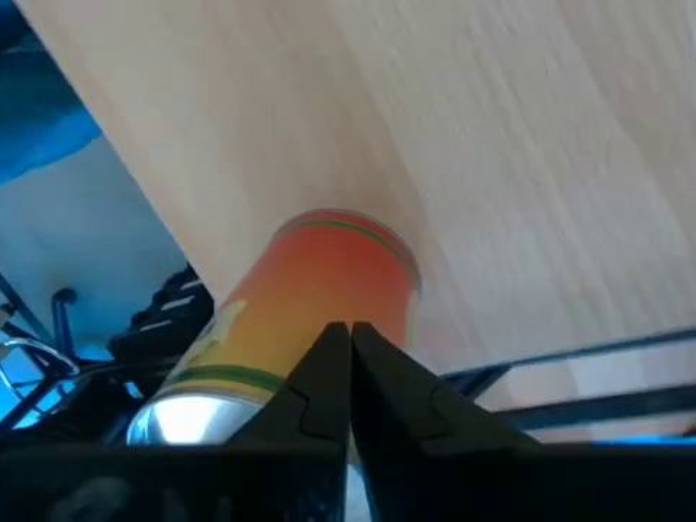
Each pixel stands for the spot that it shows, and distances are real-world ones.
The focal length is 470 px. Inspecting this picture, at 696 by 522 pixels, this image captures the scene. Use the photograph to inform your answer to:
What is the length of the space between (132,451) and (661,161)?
0.167m

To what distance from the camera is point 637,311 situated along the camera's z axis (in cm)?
17.9

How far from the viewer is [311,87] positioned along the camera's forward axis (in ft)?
0.526

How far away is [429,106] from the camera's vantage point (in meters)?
0.156

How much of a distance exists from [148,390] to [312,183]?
0.407 metres

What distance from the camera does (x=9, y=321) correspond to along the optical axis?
1.714m

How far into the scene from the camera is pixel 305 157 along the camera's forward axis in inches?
6.87

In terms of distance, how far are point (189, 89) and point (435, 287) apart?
122mm

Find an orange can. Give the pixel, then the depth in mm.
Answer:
(312, 296), 139 mm

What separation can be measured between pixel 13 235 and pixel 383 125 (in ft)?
6.073

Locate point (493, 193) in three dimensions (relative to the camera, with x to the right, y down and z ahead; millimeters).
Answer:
(50, -23, 167)

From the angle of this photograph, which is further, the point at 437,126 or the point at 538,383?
the point at 538,383

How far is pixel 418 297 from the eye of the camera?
0.625ft

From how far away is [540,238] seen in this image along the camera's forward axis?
0.565 ft

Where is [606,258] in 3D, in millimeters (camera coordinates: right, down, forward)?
(90, -1, 171)

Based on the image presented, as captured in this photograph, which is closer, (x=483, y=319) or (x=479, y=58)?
(x=479, y=58)

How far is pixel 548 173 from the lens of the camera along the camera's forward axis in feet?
0.523
